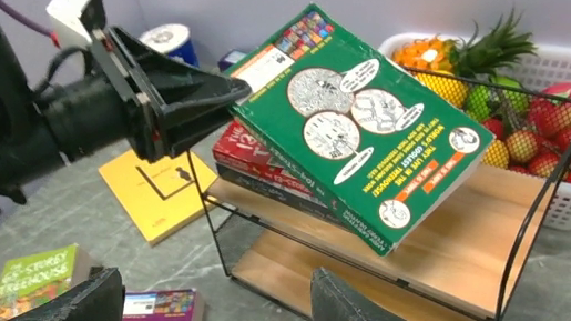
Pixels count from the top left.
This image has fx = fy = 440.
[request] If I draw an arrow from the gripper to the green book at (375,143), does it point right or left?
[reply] Right.
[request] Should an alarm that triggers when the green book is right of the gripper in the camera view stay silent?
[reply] No.
